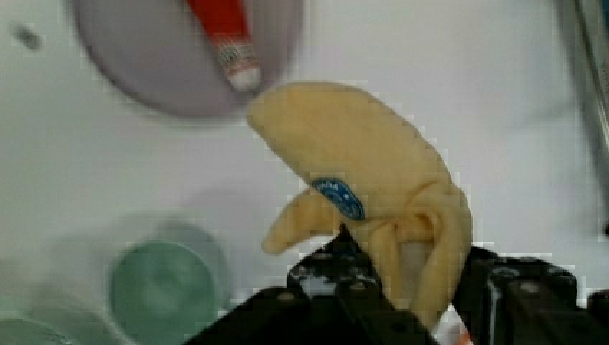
the surface at [552, 283] depth value ... 12.2 cm.
the surface at [302, 291] camera range ... 11.3 cm.
the surface at [138, 176] observed depth ... 53.7 cm.
